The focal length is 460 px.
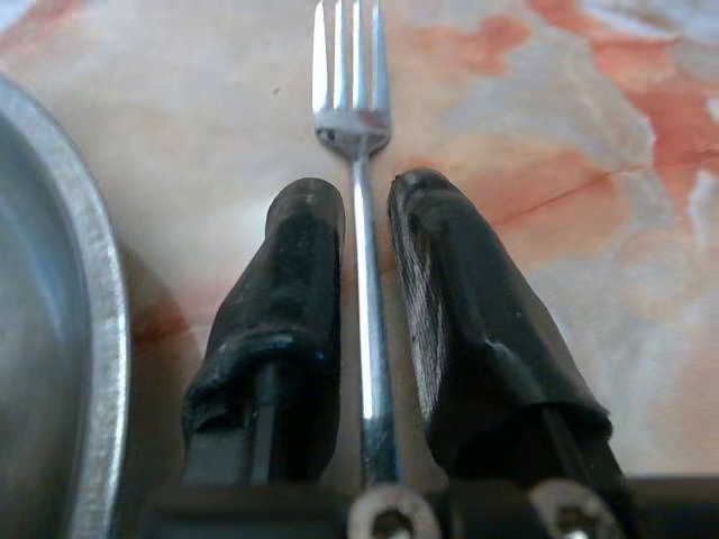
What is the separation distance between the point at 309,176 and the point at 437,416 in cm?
7.5

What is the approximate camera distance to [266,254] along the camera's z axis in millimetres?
72

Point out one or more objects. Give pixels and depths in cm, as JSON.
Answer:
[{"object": "fork", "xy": [356, 102], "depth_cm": 13.6}]

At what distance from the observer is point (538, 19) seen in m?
0.16

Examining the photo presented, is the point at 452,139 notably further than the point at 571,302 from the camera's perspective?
Yes

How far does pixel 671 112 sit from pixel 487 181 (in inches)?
2.78

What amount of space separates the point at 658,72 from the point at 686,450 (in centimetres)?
12.7

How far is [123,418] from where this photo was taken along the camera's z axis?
0.206 feet

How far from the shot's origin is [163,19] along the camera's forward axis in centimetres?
14.2

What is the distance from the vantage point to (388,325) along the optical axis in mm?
97

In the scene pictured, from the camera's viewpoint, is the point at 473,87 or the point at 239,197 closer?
the point at 239,197

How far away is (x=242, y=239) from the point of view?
10.3cm

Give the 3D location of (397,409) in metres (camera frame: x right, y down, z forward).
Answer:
(0.007, 0.027, 0.086)

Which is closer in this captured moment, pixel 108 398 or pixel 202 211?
pixel 108 398

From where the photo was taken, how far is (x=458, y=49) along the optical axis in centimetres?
14.3

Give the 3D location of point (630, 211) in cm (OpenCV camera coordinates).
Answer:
(7.4, -1.6, 12.1)

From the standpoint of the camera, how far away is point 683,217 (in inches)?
4.73

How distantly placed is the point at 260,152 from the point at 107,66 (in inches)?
2.32
